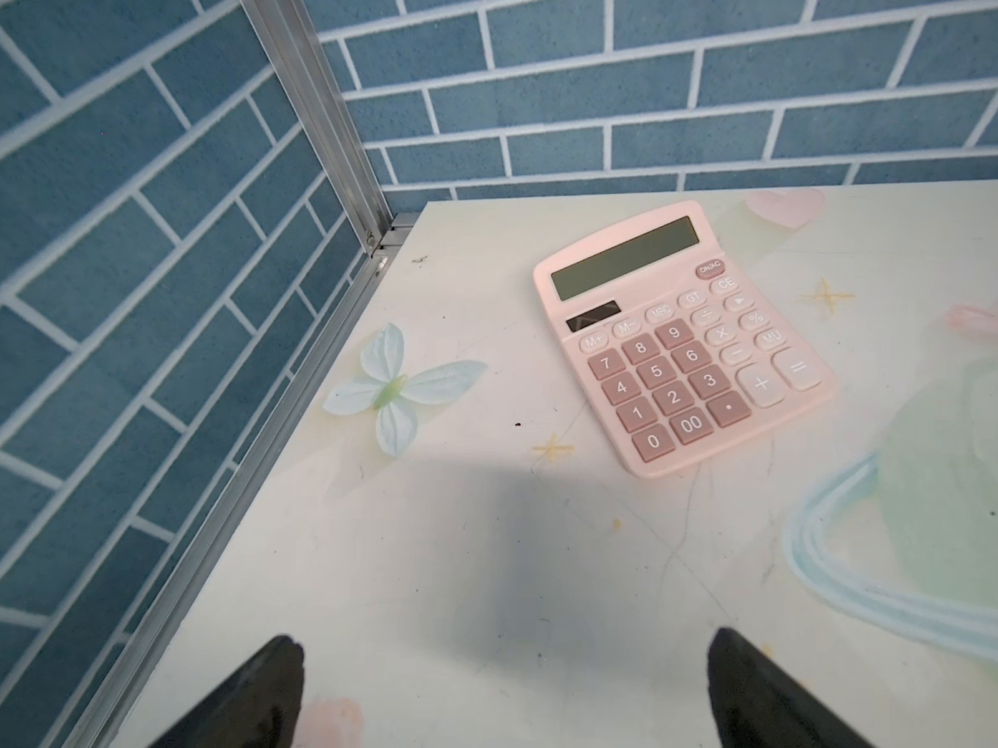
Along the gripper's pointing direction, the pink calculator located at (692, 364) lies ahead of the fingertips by 0.148 metres.
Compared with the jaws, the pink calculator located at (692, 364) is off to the right.
